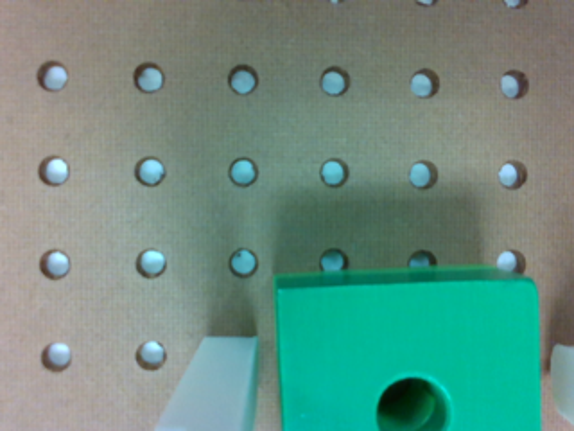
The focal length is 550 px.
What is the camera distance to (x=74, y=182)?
0.487ft

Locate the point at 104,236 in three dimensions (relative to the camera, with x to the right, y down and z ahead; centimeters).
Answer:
(-5.0, 0.6, 14.9)

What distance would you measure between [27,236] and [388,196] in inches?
3.87

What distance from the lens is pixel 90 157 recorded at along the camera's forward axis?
5.85 inches

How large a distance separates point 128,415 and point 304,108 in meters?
0.10

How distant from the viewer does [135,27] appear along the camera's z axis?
14.8 cm

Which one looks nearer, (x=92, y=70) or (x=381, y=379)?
(x=381, y=379)

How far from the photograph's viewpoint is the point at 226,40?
149 millimetres

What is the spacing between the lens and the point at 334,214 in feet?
0.50

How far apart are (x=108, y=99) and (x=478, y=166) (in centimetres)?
10.3

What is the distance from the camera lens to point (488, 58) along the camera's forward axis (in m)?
0.15

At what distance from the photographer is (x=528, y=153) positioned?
155 mm

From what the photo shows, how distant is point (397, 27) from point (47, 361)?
0.432ft

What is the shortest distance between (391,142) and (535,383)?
0.13m

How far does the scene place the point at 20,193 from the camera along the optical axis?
5.82 inches

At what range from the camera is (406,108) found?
6.02 inches

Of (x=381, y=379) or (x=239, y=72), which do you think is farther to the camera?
(x=239, y=72)

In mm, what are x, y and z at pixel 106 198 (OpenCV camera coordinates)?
(-49, -4, 149)

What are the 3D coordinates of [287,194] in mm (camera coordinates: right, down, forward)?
(0, -5, 152)

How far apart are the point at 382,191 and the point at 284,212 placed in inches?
1.11
